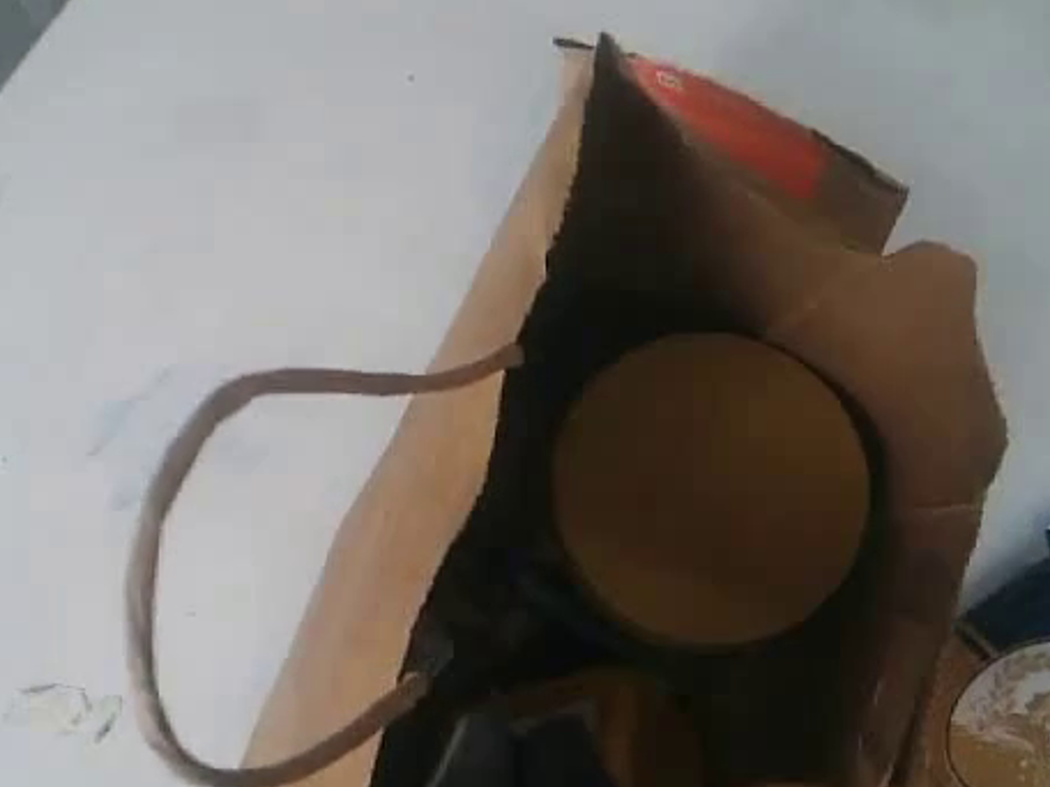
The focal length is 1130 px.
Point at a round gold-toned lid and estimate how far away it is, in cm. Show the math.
Position in the image: (710, 488)
Edges: (553, 490), (869, 490)
Size in the image = 869 - 553 = 316 px
Real size ≈ 9.0 cm
Distance from the camera = focal length × real size / size in the image = 1130 × 9.0 / 316 = 32.2 cm
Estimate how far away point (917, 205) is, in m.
0.534
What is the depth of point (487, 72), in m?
0.586
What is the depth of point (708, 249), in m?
0.305
